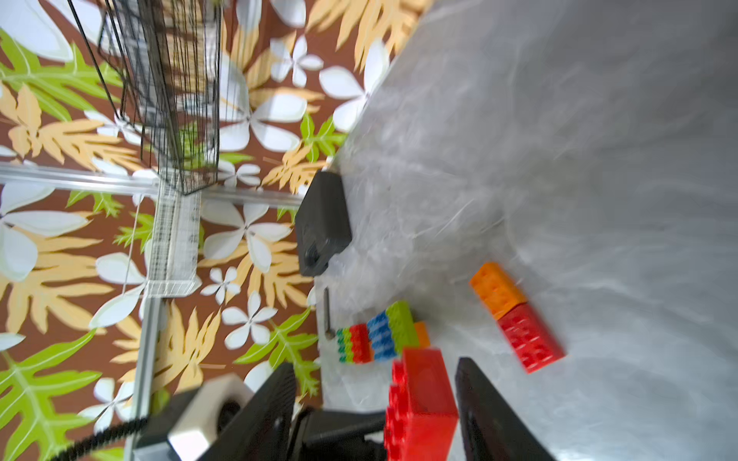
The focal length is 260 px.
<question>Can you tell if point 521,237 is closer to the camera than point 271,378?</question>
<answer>no</answer>
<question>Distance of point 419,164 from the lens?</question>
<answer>~41 centimeters</answer>
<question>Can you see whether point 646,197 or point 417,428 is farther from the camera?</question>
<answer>point 646,197</answer>
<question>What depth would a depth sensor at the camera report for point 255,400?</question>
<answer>~8 centimeters</answer>
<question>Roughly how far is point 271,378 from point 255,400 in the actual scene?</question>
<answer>~1 centimeter</answer>
